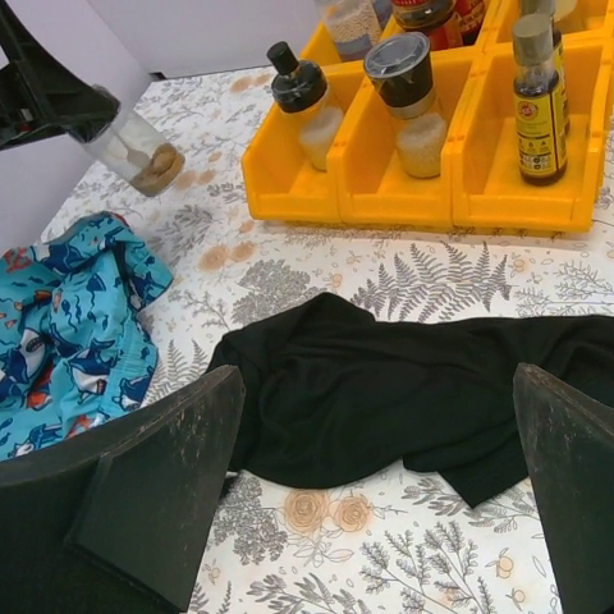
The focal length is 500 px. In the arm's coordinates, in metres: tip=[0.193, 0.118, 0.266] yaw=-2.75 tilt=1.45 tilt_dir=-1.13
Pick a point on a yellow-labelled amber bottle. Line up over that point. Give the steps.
Yellow-labelled amber bottle: at (537, 81)
Spot straight below the gripper: (506, 524)
Offset right in the picture ≈ 0.081 m
Offset up in the picture ≈ 0.304 m
Picture right, in the arm's axes = (cos(yaw), sin(yaw)) = (cos(-2.75), sin(-2.75)) = (-0.924, -0.382)
Picture up, in the arm's axes = (-sin(yaw), cos(yaw)) = (0.382, -0.924)
Move = offset right × picture right + offset up × picture up = 0.081 × (-0.924, -0.382) + 0.304 × (0.382, -0.924) = (0.041, -0.312) m
Goal = tip + move = (0.193, 0.118) + (0.041, -0.312) = (0.234, -0.194) m
Length of the move = √(0.041² + (-0.312)²) = 0.315 m
Lined up before the move (within 0.02 m)? 0.315 ≥ 0.02, so no
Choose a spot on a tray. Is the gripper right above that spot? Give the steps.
Tray: at (508, 204)
Spot straight below the gripper: (506, 524)
Offset right in the picture ≈ 0.040 m
Offset up in the picture ≈ 0.251 m
Picture right, in the arm's axes = (cos(yaw), sin(yaw)) = (cos(-2.75), sin(-2.75)) = (-0.924, -0.382)
Picture up, in the arm's axes = (-sin(yaw), cos(yaw)) = (0.382, -0.924)
Move = offset right × picture right + offset up × picture up = 0.040 × (-0.924, -0.382) + 0.251 × (0.382, -0.924) = (0.059, -0.247) m
Goal = tip + move = (0.193, 0.118) + (0.059, -0.247) = (0.252, -0.129) m
Length of the move = √(0.059² + (-0.247)²) = 0.254 m
Lined up (within 0.02 m)? 0.254 ≥ 0.02, so no
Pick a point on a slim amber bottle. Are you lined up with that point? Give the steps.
Slim amber bottle: at (537, 110)
Spot straight below the gripper: (506, 524)
Offset right in the picture ≈ 0.077 m
Offset up in the picture ≈ 0.300 m
Picture right, in the arm's axes = (cos(yaw), sin(yaw)) = (cos(-2.75), sin(-2.75)) = (-0.924, -0.382)
Picture up, in the arm's axes = (-sin(yaw), cos(yaw)) = (0.382, -0.924)
Move = offset right × picture right + offset up × picture up = 0.077 × (-0.924, -0.382) + 0.300 × (0.382, -0.924) = (0.043, -0.307) m
Goal = tip + move = (0.193, 0.118) + (0.043, -0.307) = (0.236, -0.189) m
Length of the move = √(0.043² + (-0.307)²) = 0.310 m
Lined up (within 0.02 m)? 0.310 ≥ 0.02, so no
